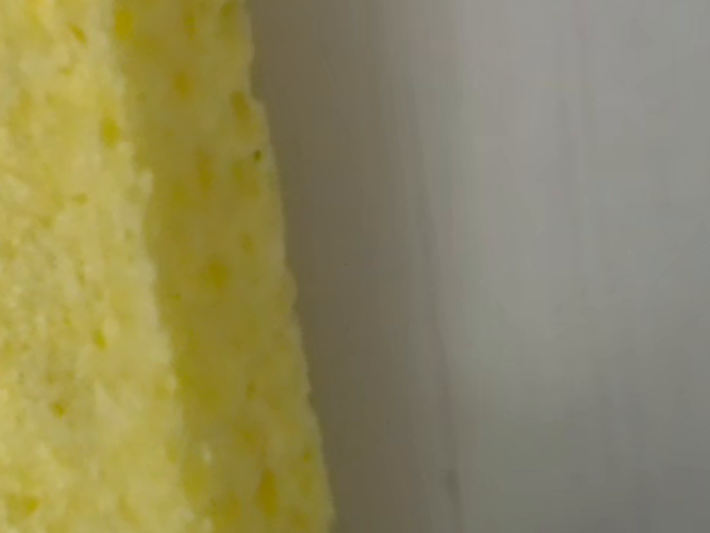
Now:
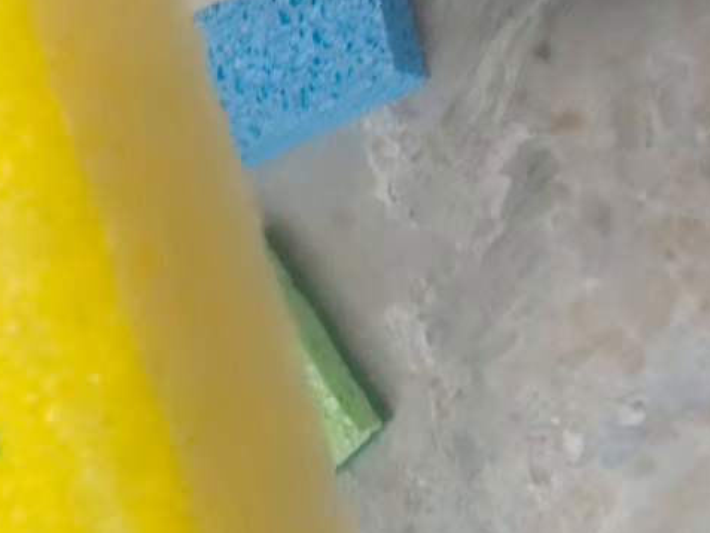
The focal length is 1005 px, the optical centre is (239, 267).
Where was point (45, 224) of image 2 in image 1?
moved
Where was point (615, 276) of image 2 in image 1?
out of view
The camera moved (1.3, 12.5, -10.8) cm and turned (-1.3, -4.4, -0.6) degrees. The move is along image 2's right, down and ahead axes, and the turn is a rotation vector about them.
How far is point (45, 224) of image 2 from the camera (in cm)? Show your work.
Match in image 1: it moved, so can't triangulate
Estimated depth ≈ 7.4 cm
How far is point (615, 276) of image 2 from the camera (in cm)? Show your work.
Match in image 1: out of view, so can't triangulate
Estimated depth ≈ 23.3 cm
